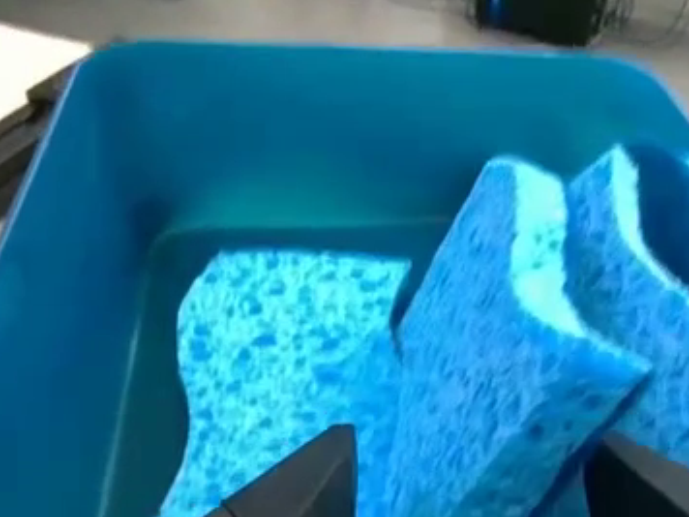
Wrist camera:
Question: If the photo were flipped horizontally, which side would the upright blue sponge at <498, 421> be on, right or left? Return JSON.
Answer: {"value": "left"}

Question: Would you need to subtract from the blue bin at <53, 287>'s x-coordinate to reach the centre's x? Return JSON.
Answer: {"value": "no"}

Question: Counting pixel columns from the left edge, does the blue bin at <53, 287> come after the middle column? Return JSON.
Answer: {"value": "no"}

